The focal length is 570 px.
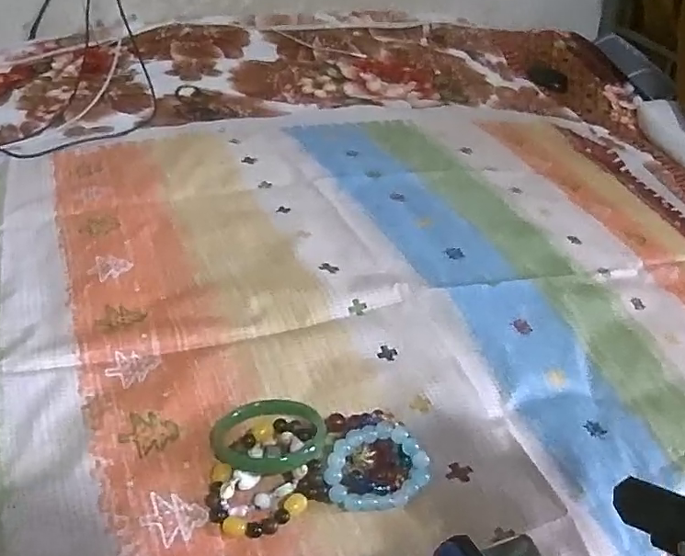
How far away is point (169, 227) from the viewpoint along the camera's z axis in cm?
53.8

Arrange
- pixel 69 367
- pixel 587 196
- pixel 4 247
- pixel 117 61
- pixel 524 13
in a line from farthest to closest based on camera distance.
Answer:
pixel 524 13 → pixel 117 61 → pixel 587 196 → pixel 4 247 → pixel 69 367

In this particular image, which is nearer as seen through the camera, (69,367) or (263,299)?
(69,367)

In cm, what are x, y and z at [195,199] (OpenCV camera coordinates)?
(-15.3, -8.6, 58.6)

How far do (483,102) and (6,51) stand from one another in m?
0.863

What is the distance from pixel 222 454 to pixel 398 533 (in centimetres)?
12.2

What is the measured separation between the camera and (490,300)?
0.512 meters

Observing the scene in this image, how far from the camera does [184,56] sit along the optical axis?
906 millimetres

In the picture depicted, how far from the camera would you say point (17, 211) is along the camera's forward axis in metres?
0.532

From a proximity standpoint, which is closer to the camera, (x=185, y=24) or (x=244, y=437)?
(x=244, y=437)

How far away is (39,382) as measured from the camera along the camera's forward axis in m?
0.357

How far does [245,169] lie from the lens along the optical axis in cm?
65.5

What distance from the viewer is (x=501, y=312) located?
50.2cm

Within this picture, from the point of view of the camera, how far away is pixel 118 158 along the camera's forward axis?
25.48 inches

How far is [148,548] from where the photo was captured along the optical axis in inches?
10.75

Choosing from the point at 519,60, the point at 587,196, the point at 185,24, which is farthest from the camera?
the point at 519,60

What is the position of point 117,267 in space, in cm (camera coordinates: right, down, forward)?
(-20.0, -1.3, 48.0)

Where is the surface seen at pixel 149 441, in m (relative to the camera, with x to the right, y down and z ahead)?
(-0.123, 0.104, 0.335)

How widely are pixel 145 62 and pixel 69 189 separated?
0.412m

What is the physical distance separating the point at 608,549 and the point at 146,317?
388 mm

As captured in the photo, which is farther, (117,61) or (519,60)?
(519,60)

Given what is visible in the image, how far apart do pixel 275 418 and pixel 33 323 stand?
217 millimetres

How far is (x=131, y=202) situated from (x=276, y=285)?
20.2 centimetres
